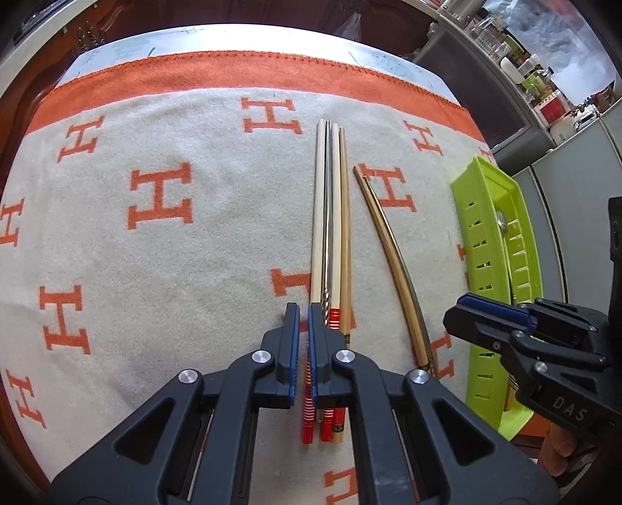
Between the H-patterned cloth near (163, 202) and the lime green tray near (478, 241), the one lying at greater depth is the lime green tray.
The picture puts the spot at pixel (244, 229) at a depth of 0.143 metres.
The range from the camera to the spot at pixel (479, 400) is 0.137 metres.
The camera is separated from the spot at pixel (408, 187) by 0.196 metres.
